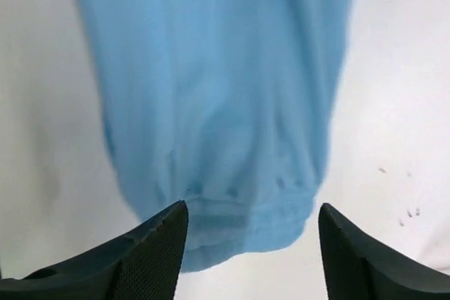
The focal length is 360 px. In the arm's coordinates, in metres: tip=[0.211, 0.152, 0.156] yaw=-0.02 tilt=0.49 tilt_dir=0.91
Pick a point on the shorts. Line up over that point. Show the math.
Shorts: pixel (213, 85)
Going straight down, the gripper lands at: (201, 102)
Offset right in the image: about 0.010 m
Offset up in the image: about 0.012 m
Image right, in the arm's axes = (cos(yaw), sin(yaw)) = (cos(-0.02), sin(-0.02)) = (1.000, -0.020)
Image up, in the arm's axes = (-sin(yaw), cos(yaw)) = (0.020, 1.000)
Move = offset right * image right + offset up * image up = 0.010 * (1.000, -0.020) + 0.012 * (0.020, 1.000) = (0.010, 0.012) m
Goal = tip + move = (0.211, 0.152) + (0.010, 0.012) = (0.221, 0.164) m
Length of the move = sqrt(0.010^2 + 0.012^2) = 0.016 m
Lined up already (within 0.02 m)? 0.016 < 0.02, so yes
